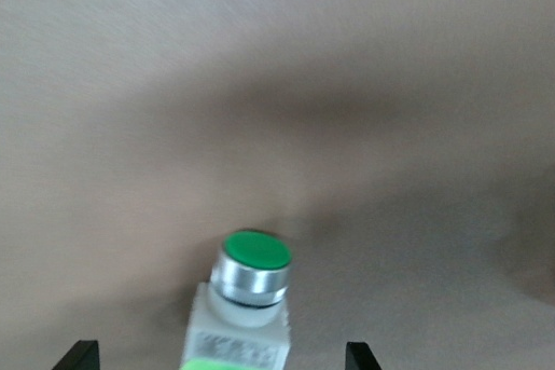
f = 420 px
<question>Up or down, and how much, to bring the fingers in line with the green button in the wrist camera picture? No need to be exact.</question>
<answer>Up 4 centimetres</answer>
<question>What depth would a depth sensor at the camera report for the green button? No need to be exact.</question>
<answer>About 15 centimetres</answer>
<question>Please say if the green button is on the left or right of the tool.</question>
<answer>Right</answer>
